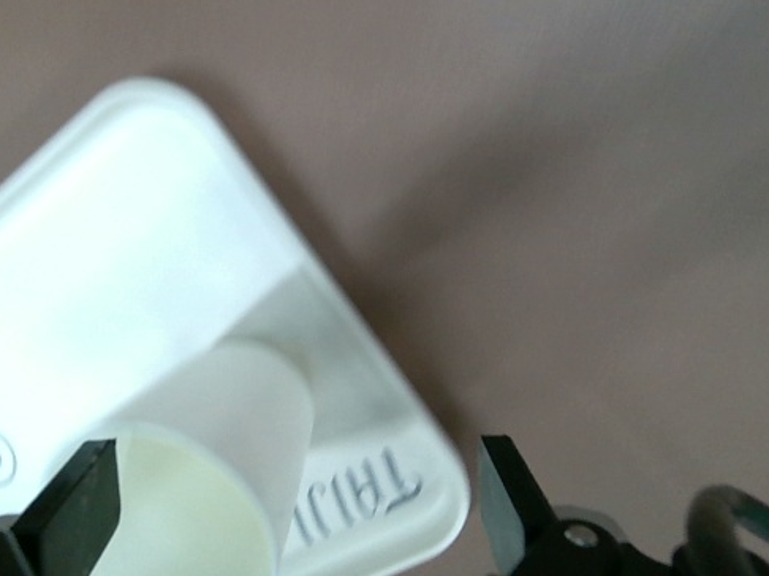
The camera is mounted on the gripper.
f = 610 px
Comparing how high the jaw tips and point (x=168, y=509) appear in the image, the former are higher.
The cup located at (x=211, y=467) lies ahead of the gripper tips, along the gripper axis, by 0.01 m.
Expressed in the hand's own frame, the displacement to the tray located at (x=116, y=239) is 0.08 m to the left, 0.04 m up and 0.09 m forward.
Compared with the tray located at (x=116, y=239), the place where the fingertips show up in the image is lower.
